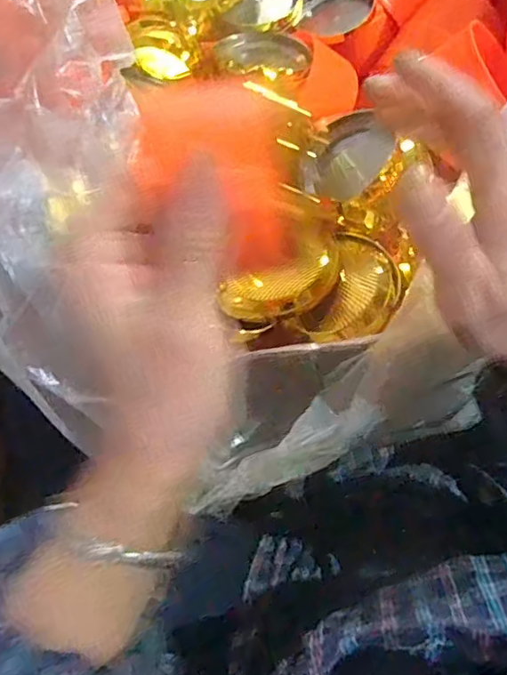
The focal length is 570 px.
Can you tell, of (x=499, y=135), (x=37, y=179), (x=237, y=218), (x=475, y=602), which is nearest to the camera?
(x=237, y=218)

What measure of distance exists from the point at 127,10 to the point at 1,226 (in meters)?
0.28

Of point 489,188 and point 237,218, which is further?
point 489,188

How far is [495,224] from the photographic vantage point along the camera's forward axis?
23.3cm

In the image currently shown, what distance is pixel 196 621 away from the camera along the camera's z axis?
0.42 metres

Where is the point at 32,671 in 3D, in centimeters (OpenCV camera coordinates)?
(-8.4, 12.8, 23.3)

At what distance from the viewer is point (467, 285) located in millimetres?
238

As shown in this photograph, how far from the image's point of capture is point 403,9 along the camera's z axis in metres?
0.54

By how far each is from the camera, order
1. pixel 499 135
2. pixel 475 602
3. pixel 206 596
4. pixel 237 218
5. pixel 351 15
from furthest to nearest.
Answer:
pixel 351 15 > pixel 206 596 > pixel 475 602 > pixel 499 135 > pixel 237 218

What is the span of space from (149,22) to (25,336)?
315 millimetres

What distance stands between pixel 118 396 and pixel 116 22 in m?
0.29

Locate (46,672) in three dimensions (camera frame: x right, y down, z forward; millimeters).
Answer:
(-80, 130, 237)

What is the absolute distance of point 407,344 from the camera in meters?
0.33

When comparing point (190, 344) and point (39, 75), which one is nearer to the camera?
point (190, 344)

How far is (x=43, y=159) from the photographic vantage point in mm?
378

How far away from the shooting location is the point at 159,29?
19.24 inches

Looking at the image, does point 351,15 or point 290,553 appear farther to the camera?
point 351,15

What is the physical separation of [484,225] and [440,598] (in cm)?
19.4

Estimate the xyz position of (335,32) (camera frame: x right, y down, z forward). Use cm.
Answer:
(8.1, -30.2, 54.0)

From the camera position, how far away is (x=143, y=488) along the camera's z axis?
0.23 metres

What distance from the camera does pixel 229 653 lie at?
0.41 meters

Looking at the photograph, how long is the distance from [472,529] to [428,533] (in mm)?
34

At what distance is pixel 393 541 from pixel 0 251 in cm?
36.0
